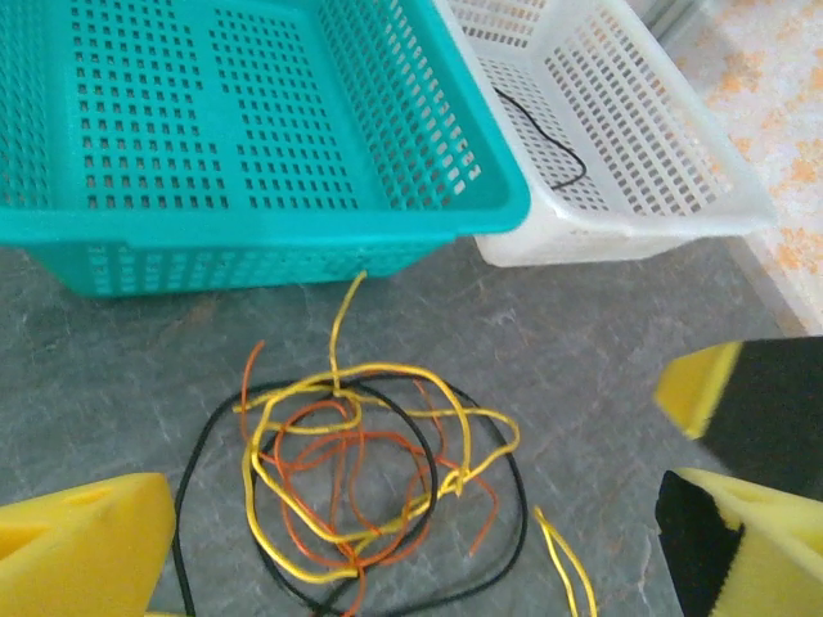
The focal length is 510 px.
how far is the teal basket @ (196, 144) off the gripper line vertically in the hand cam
up 25 millimetres
